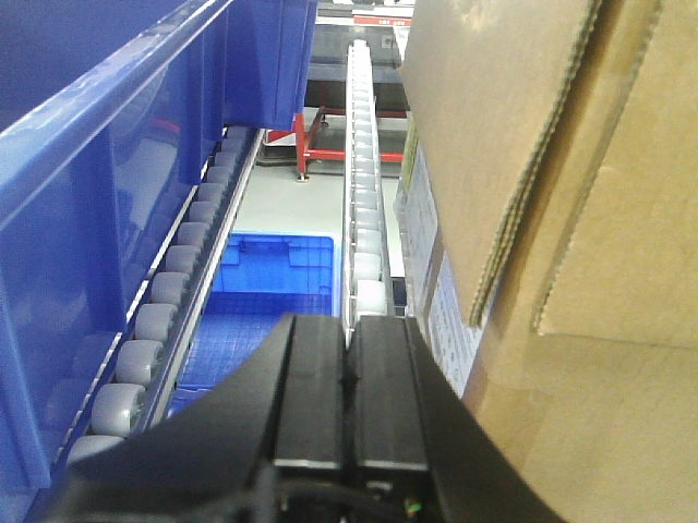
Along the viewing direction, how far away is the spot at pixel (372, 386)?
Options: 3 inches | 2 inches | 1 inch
3 inches
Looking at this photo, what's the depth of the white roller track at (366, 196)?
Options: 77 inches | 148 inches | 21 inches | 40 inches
21 inches
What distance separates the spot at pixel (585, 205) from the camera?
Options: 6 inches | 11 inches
6 inches
